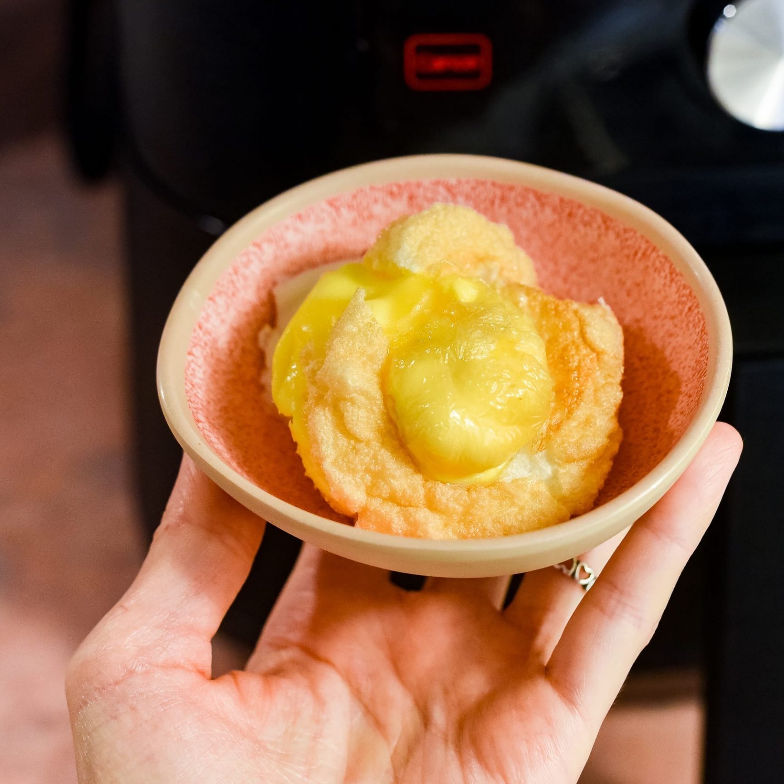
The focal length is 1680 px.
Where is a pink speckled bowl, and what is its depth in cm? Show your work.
Position in the image: (563, 262)
Opposite edges: (159, 359), (730, 331)
Apparent size = √((730 − 159)² + (359 − 331)²) = 572 px
Real size ≈ 13.4 cm
Distance from the camera = focal length × real size ÷ apparent size = 1680 × 13.4 ÷ 572 = 39.4 cm
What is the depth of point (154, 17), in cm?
45.3
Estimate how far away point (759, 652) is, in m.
0.465
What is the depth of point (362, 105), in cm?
44.3
